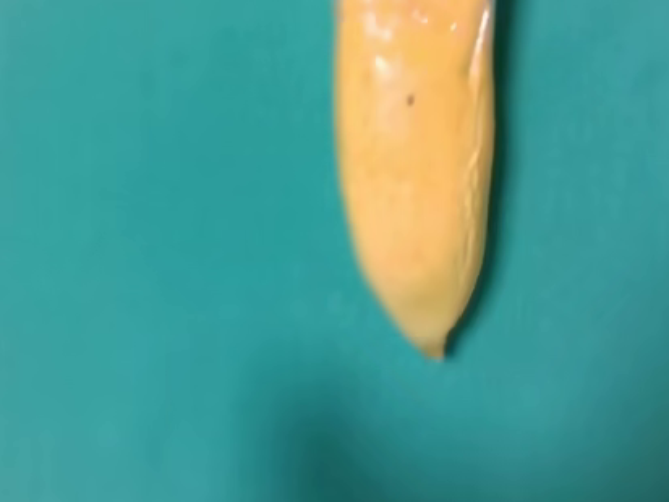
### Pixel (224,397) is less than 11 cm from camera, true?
no

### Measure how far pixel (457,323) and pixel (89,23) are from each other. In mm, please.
90

